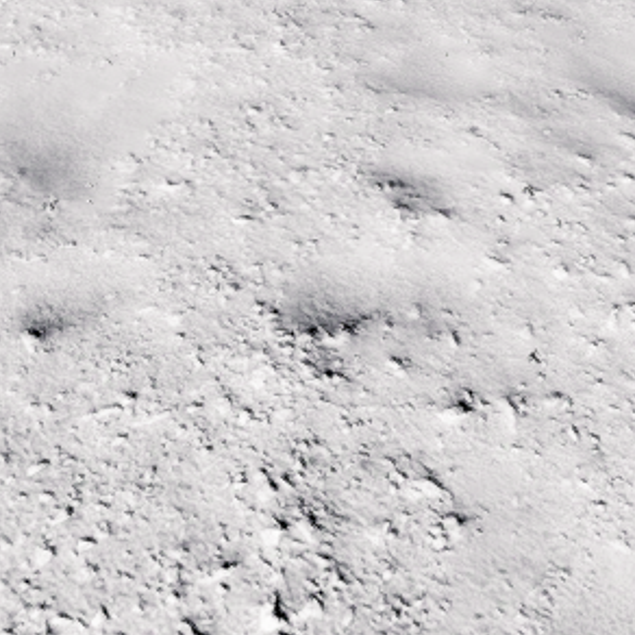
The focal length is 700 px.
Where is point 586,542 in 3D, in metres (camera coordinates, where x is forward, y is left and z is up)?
(2.83, -1.09, -0.90)

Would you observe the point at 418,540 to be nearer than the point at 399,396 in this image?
Yes

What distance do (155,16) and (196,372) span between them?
12.2 ft

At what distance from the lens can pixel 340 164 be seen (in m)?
4.47

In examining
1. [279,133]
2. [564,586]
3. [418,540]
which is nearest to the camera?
[564,586]

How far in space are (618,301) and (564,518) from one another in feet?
4.09

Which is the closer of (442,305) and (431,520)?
(431,520)

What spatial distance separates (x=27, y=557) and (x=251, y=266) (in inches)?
64.3

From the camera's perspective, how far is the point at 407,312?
3.66 m

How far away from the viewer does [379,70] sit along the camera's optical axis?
5.15m

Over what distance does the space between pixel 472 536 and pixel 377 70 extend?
3.56 meters

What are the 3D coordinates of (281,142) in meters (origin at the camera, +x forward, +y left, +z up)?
(4.68, 0.23, 1.18)

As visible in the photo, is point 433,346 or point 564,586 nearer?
point 564,586

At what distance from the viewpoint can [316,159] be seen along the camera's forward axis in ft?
14.8

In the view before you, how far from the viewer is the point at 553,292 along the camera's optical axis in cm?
362

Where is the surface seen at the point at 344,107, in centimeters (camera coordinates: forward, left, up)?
(487, -20, 150)

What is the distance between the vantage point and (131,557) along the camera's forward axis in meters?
3.09

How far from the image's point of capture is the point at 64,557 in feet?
10.3

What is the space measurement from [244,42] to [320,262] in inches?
101

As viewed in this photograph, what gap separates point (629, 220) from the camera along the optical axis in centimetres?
389

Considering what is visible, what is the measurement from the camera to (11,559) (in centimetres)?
317

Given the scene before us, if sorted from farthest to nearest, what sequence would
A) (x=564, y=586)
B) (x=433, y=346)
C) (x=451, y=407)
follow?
(x=433, y=346) > (x=451, y=407) > (x=564, y=586)

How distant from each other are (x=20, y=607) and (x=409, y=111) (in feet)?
11.4
